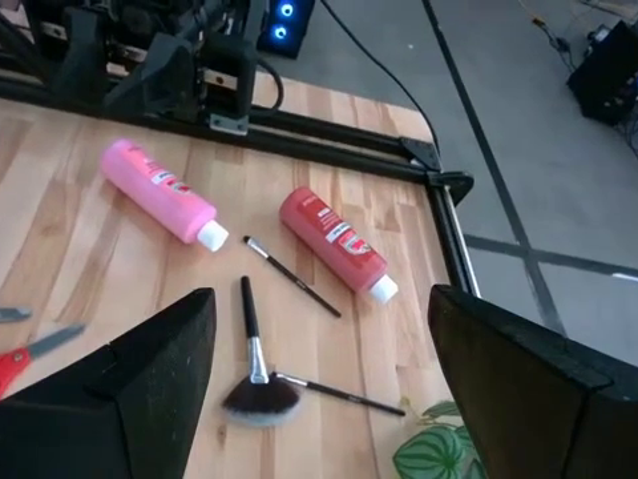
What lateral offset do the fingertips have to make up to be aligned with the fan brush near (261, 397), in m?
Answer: Left by 0.039 m
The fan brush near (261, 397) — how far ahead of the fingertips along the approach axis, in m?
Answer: 0.220 m
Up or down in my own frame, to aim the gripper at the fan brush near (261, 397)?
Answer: Down
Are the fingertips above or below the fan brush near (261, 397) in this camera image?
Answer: Above
